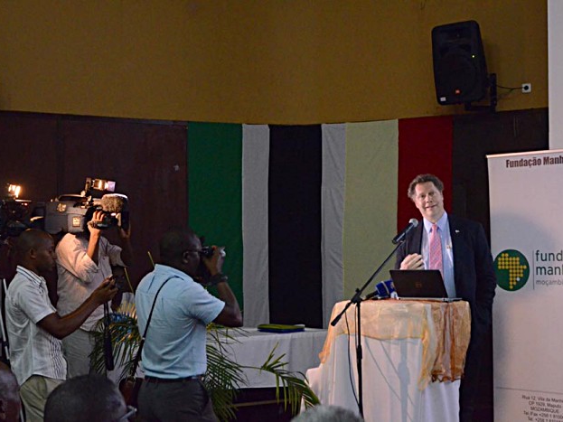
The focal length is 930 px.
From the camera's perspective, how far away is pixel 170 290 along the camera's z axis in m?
4.07

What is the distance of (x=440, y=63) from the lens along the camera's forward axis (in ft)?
24.5

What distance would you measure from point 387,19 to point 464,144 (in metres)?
1.39

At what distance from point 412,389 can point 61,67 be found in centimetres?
445

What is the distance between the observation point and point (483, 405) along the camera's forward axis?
7.33m

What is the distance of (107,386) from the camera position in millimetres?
2299

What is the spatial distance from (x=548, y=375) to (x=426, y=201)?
1.44m

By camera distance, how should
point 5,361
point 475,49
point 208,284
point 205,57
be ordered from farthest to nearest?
1. point 205,57
2. point 475,49
3. point 5,361
4. point 208,284

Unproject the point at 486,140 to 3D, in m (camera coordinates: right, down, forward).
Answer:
(1.68, -0.58, 7.60)

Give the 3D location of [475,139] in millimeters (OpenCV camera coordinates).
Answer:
(1600, -588, 7657)

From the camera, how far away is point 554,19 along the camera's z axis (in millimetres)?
6462

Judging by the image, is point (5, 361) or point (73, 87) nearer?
point (5, 361)

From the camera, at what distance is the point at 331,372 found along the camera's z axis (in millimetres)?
5371

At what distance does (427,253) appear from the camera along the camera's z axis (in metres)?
5.81

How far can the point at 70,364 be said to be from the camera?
619 centimetres

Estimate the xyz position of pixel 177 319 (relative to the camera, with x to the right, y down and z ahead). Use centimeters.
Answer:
(-45, 47, 404)

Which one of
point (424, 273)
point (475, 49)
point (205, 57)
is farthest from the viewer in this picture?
point (205, 57)

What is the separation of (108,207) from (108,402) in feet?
13.5

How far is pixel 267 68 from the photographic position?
8781mm

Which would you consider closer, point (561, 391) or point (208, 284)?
point (208, 284)

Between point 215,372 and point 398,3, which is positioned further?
point 398,3

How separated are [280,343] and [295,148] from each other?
2.41 m

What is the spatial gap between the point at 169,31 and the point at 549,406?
4674mm
